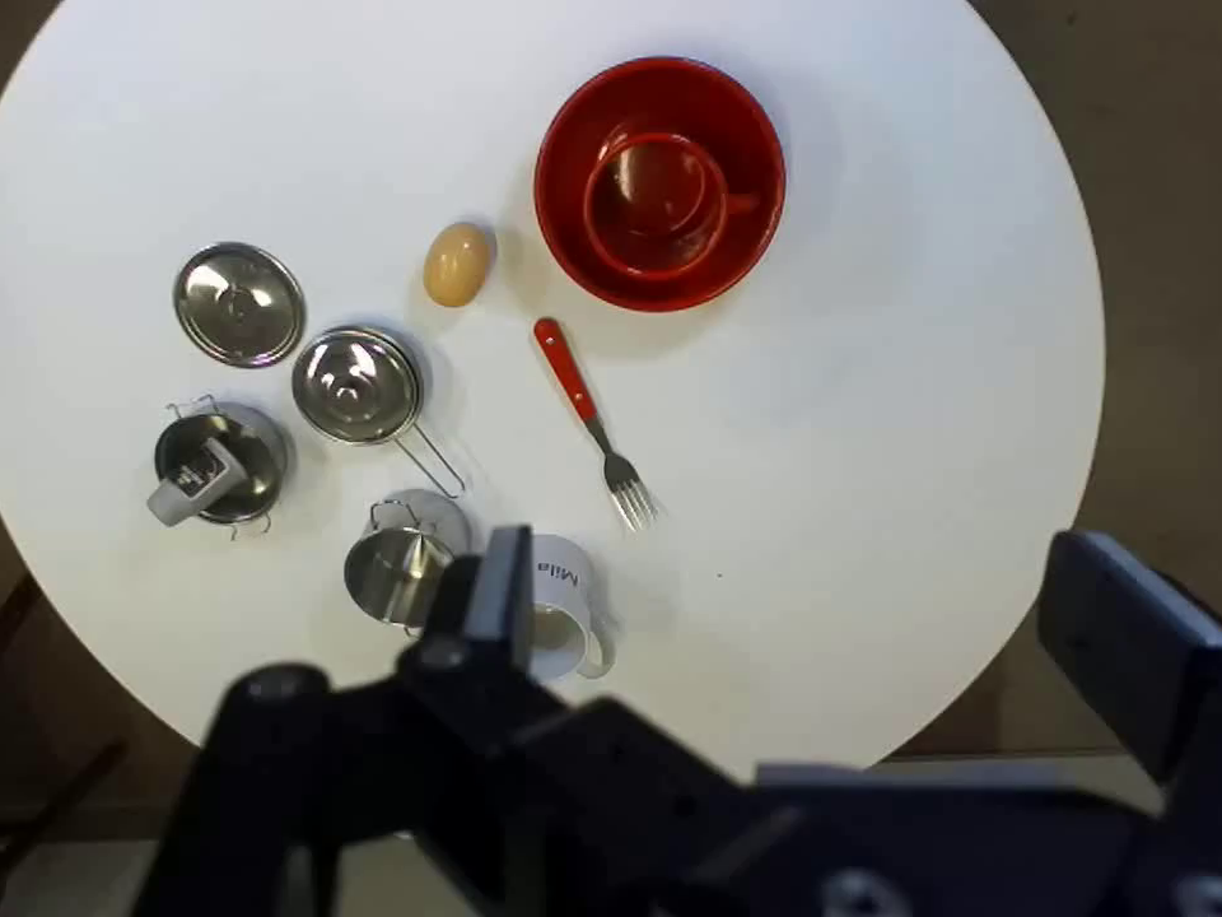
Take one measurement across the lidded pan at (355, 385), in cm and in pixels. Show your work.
Real size ≈ 7.6 cm
Edges: (371, 443), (414, 357)
Size in pixels = sqrt((414 - 371)^2 + (443 - 357)^2) = 96 px
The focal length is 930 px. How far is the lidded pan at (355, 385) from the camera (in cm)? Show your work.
Depth = focal length * real size / size in pixels = 930 * 7.6 / 96 = 73.6 cm
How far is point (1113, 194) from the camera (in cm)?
141.8
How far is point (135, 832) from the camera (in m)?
2.08
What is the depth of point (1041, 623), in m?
0.16
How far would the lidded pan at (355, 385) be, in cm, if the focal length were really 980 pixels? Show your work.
Depth = focal length * real size / size in pixels = 980 * 7.6 / 96 = 77.6 cm
